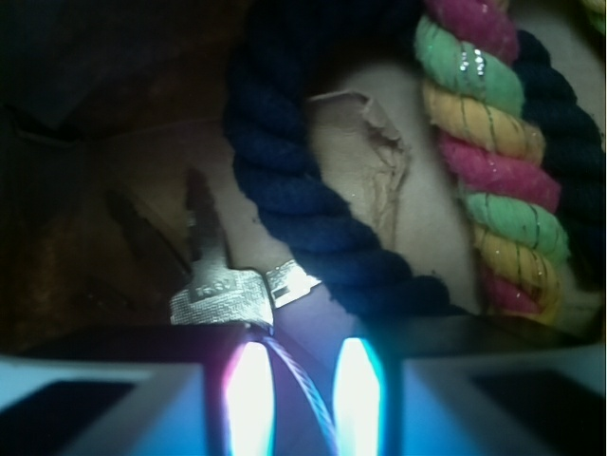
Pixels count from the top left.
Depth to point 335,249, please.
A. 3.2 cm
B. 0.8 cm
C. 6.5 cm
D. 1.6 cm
C. 6.5 cm
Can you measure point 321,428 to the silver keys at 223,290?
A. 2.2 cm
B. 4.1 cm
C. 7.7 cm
B. 4.1 cm
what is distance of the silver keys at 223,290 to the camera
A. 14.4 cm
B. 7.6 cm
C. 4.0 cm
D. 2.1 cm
B. 7.6 cm
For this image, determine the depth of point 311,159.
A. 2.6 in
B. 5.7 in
A. 2.6 in
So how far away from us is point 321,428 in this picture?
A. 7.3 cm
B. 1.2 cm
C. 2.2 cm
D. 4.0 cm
A. 7.3 cm
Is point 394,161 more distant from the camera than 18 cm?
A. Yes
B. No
B. No
